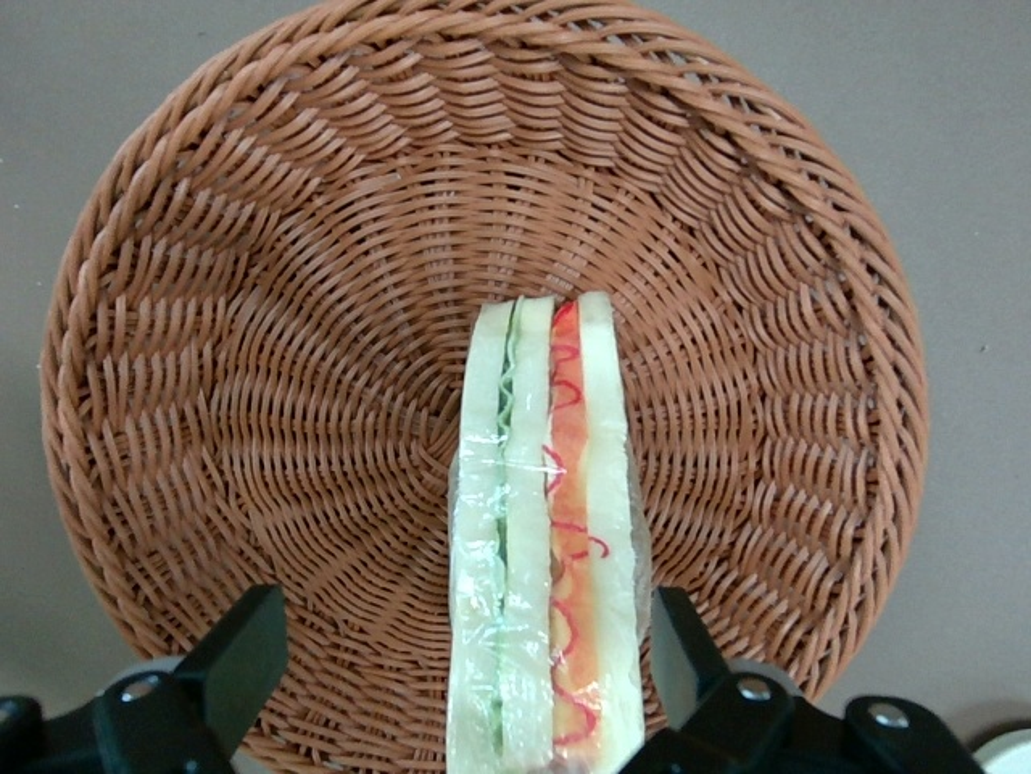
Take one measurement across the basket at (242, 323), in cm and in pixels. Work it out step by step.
True span: about 28.8 cm
Edge pixels: (41, 387), (927, 387)
Apparent span = 927 - 41 = 886 px
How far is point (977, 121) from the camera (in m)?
0.228
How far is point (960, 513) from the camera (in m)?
0.262
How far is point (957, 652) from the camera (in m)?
0.277
